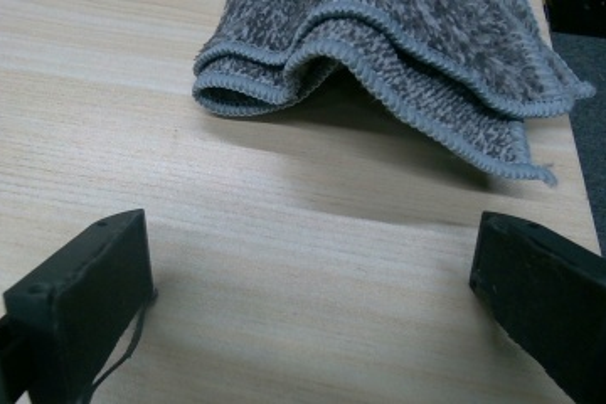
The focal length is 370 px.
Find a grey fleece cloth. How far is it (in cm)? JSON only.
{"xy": [453, 61], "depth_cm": 10.1}
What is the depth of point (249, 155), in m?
0.120
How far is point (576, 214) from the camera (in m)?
0.110
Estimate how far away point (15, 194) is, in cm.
11.4
